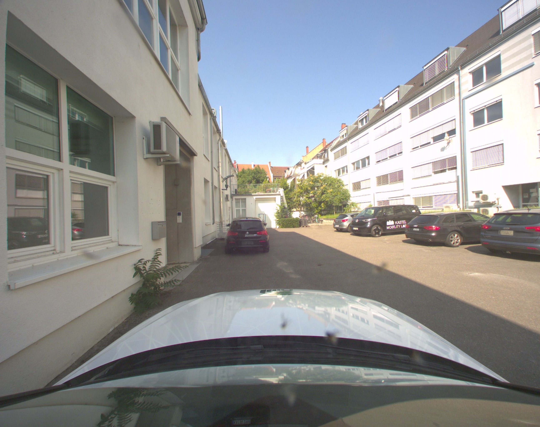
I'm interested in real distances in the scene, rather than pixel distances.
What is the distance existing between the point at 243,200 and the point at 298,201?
9.41 metres

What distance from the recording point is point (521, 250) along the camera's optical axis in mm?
5714

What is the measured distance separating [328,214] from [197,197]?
27299mm

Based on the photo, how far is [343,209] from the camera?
34.1m

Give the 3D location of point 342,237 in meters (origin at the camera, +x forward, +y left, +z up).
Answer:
(12.13, -4.13, -1.51)

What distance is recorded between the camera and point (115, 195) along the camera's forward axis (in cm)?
331

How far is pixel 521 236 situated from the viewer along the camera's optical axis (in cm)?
572

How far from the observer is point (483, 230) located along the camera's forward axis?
6.64 meters

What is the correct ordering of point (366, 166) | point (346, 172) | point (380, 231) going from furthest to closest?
point (346, 172)
point (366, 166)
point (380, 231)

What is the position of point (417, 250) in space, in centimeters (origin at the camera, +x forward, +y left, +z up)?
(759, -541, -143)

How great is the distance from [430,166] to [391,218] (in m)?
11.0

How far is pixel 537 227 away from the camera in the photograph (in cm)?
547

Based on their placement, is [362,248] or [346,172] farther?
[346,172]

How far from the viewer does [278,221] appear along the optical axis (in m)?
23.8

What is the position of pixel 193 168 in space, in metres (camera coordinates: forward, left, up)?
(6.67, 2.64, 1.43)

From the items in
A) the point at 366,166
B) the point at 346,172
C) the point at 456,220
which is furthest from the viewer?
the point at 346,172

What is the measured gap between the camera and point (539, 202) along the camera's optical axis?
11899 millimetres

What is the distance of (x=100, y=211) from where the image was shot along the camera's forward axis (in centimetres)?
331

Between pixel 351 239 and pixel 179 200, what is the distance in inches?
360

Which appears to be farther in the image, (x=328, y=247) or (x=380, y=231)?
(x=380, y=231)

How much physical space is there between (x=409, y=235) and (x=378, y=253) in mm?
3150

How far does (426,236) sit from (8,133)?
11038 mm

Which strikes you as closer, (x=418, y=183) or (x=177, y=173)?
(x=177, y=173)
